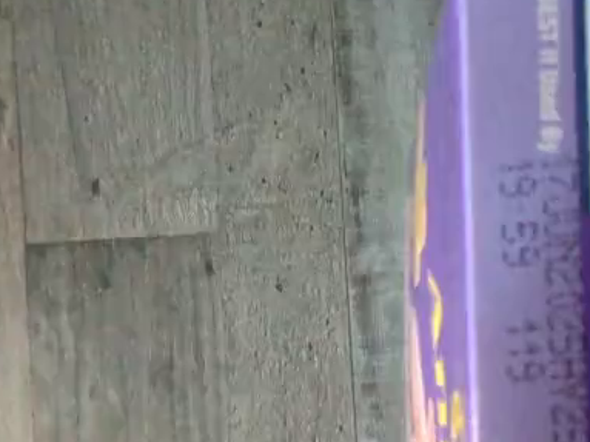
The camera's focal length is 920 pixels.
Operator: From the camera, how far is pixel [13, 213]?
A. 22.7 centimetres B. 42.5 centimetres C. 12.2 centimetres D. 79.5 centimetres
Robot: B
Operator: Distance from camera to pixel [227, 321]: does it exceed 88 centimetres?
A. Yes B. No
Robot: B
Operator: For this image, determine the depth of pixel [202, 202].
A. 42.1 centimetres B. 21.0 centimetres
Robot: A
